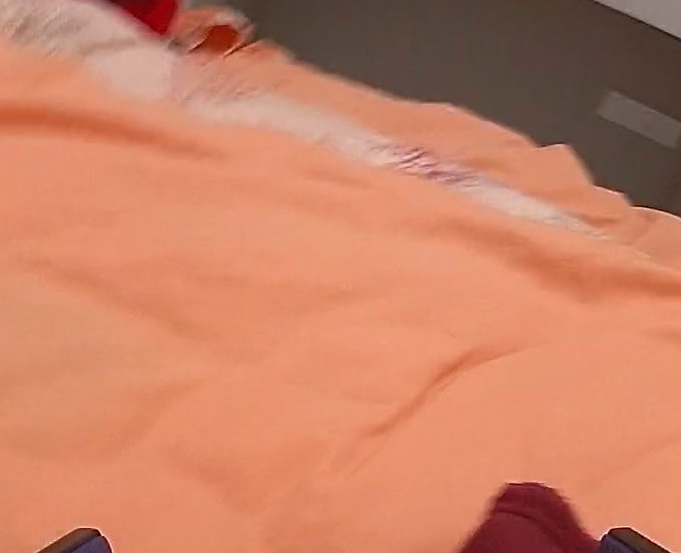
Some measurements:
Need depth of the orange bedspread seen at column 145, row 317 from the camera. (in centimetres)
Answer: 30.6 cm.
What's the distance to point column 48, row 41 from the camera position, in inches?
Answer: 28.7 in.
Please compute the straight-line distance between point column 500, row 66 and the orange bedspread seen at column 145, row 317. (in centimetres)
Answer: 195.0 cm.
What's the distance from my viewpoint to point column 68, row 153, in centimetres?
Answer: 39.0 cm.
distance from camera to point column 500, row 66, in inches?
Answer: 81.7 in.
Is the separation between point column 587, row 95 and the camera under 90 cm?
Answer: No.
